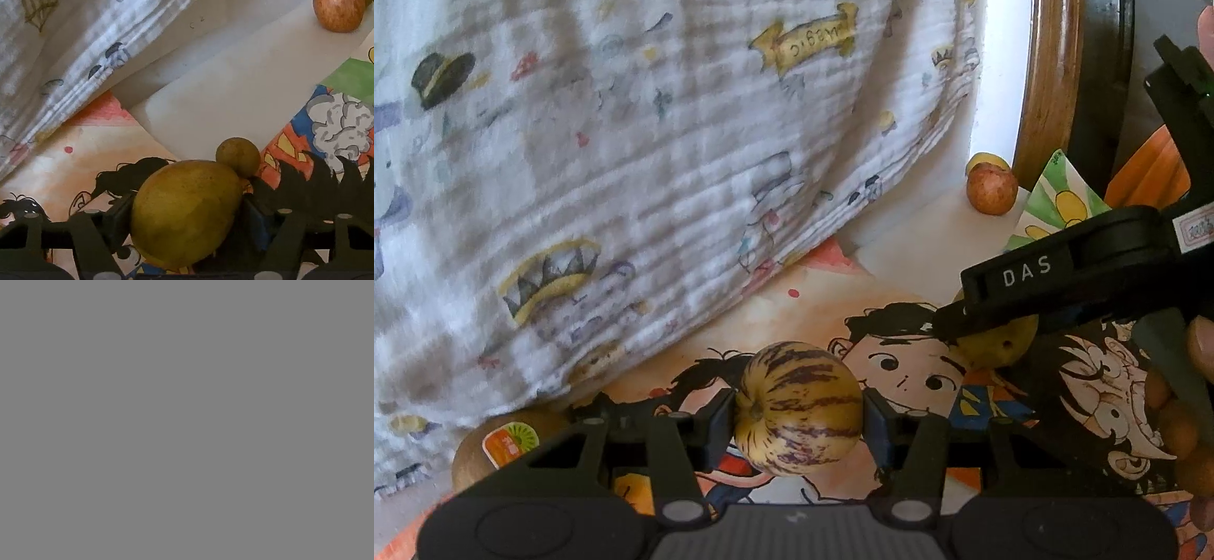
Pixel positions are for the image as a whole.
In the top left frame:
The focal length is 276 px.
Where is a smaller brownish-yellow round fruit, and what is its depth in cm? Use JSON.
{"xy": [237, 156], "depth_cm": 17.0}
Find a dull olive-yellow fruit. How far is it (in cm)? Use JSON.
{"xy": [185, 213], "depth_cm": 12.2}
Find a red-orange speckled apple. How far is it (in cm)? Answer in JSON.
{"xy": [339, 4], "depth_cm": 23.6}
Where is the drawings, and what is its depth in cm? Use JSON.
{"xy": [369, 160], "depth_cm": 16.3}
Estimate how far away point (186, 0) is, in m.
0.193
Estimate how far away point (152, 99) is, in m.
0.249
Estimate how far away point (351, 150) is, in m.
0.172
